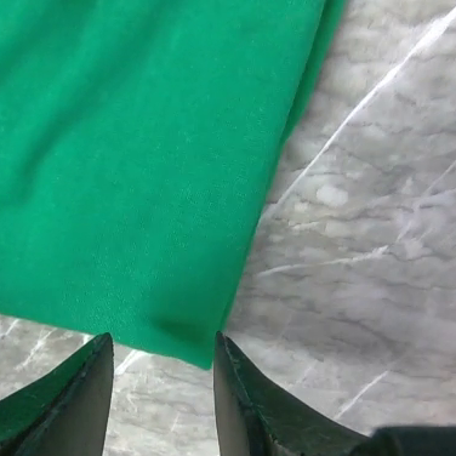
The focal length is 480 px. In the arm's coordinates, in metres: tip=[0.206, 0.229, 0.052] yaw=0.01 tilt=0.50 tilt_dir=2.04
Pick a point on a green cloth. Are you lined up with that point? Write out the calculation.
Green cloth: pixel (60, 163)
Going straight down, the gripper lands at: (185, 302)
Gap right in the image ≈ -0.046 m
Gap up in the image ≈ 0.049 m
Image right, in the arm's axes = (cos(yaw), sin(yaw)) = (cos(0.01), sin(0.01)) = (1.000, 0.010)
Image up, in the arm's axes = (-sin(yaw), cos(yaw)) = (-0.010, 1.000)
Move = gap right × image right + gap up × image up = -0.046 × (1.000, 0.010) + 0.049 × (-0.010, 1.000) = (-0.046, 0.049) m
New position = tip + move = (0.206, 0.229) + (-0.046, 0.049) = (0.160, 0.278) m
Length of the move = √((-0.046)² + 0.049²) = 0.067 m
Lined up (within 0.02 m)? 0.067 ≥ 0.02, so no
